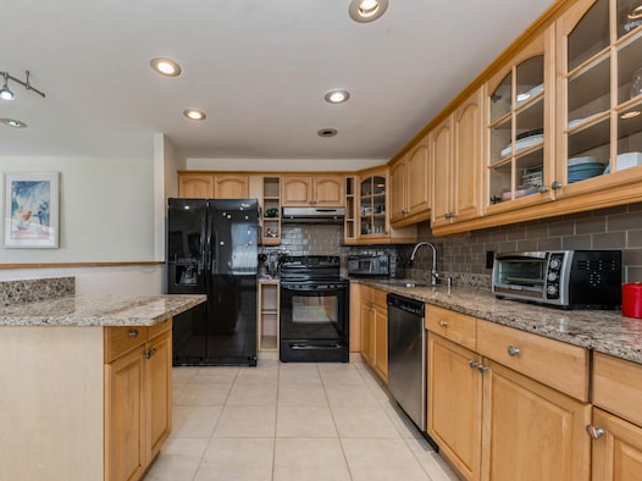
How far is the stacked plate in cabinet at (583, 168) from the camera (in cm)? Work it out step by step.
Opposite edges: (566, 175), (605, 165)
Physical size ~ 17.0 cm
Size in pixels = sqrt((605 - 566)**2 + (175 - 165)**2) = 40 px
Focal length ~ 300 px
Depth = focal length * physical size / size in pixels = 300 * 17.0 / 40 = 127.5 cm
